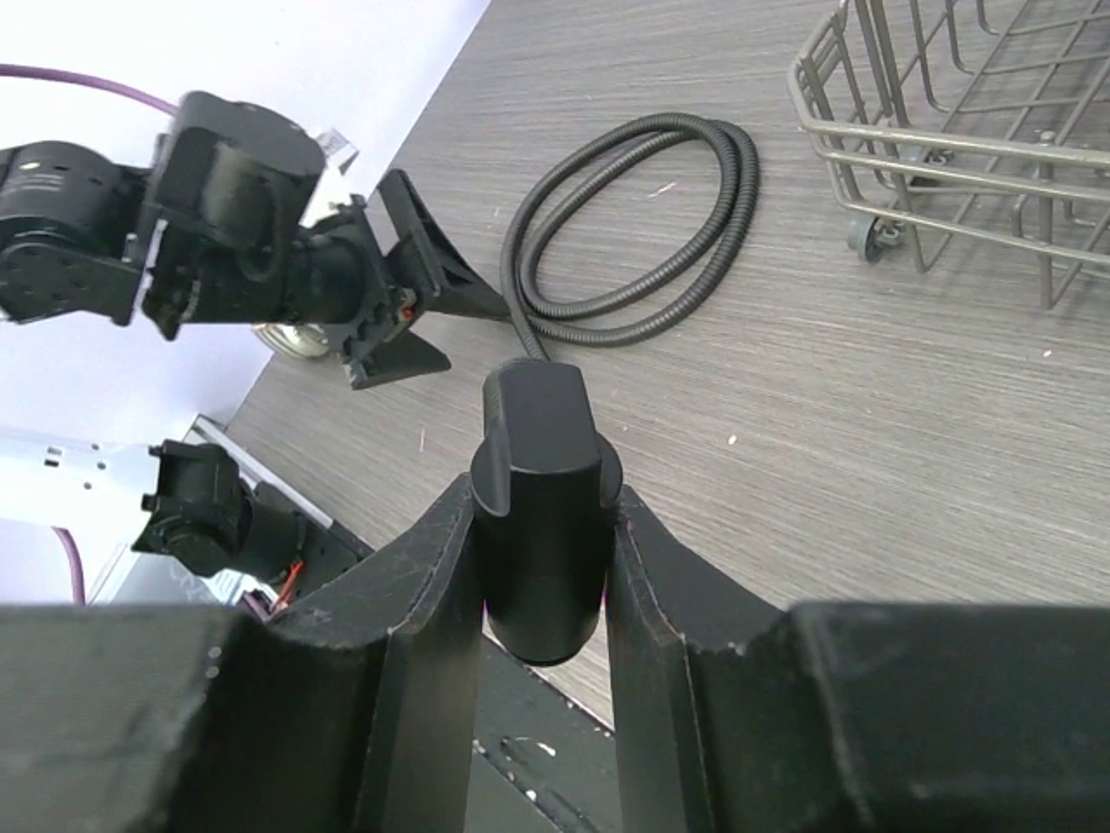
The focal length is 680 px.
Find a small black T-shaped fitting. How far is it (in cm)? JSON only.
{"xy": [545, 472], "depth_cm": 9.7}
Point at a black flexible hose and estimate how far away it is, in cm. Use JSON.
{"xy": [538, 316], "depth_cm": 56.5}
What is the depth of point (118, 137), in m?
0.683
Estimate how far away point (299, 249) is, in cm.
38.8
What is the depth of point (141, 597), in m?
0.739
